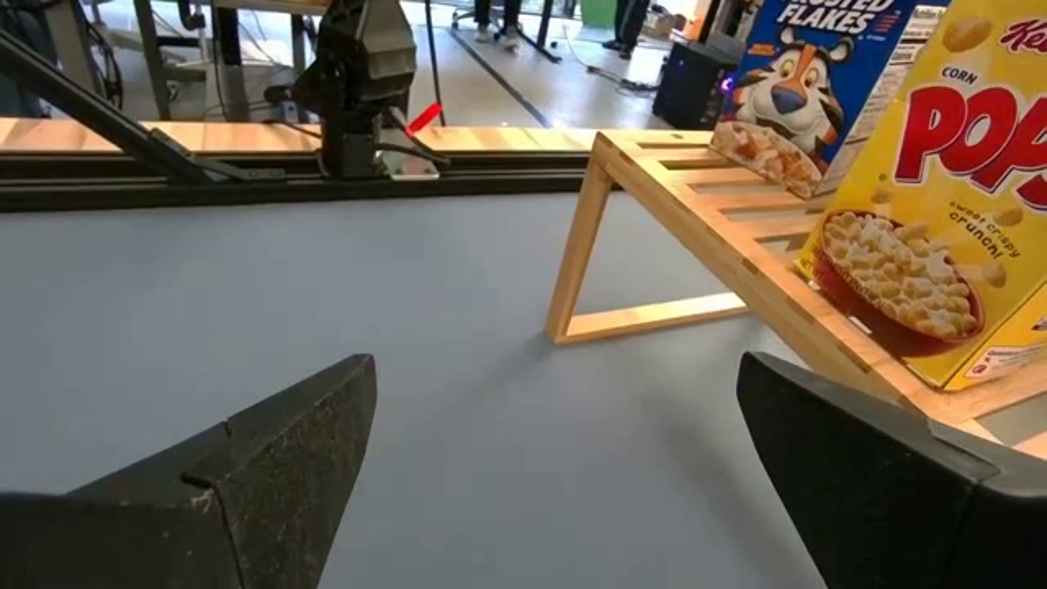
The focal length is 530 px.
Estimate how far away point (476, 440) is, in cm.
32.8
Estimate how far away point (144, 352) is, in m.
0.33
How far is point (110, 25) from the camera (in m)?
2.17
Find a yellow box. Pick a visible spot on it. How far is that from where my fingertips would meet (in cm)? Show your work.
Where the fingertips would meet: at (571, 380), depth ≈ 10.9 cm
Yellow box: at (925, 259), depth ≈ 17.5 cm
Forward = object depth - fingertip depth = 17.5 - 10.9 = 6.6 cm
Right of the fingertips ≈ 12.5 cm
Down from the fingertips ≈ -2.9 cm
Total distance = sqrt(forward^2 + right^2 + down^2) = sqrt(6.6^2 + 12.5^2 + (-2.9)^2) = 14.4 cm
